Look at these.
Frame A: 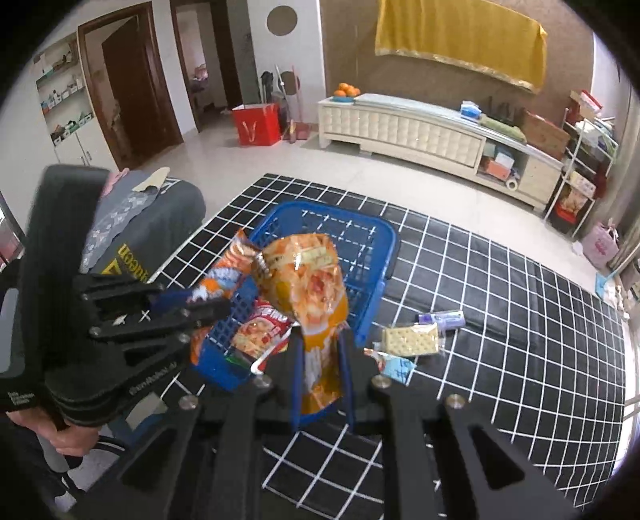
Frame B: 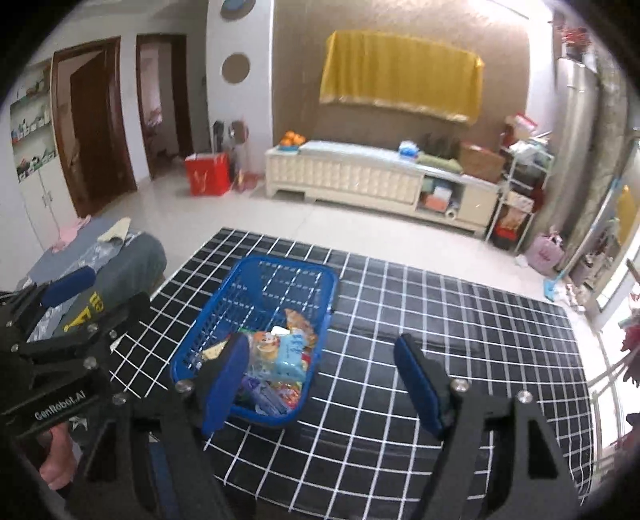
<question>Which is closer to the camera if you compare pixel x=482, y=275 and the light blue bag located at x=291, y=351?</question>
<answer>the light blue bag located at x=291, y=351</answer>
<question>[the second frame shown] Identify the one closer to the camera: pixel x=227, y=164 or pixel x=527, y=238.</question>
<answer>pixel x=527, y=238</answer>
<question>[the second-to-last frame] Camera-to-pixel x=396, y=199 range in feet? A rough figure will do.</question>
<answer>4 ft</answer>
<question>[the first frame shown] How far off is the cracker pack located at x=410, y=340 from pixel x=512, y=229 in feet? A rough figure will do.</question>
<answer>4 ft</answer>
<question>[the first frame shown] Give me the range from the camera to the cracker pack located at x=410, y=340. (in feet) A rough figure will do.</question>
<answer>1 ft</answer>
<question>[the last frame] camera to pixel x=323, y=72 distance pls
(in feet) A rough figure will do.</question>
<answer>5 ft</answer>
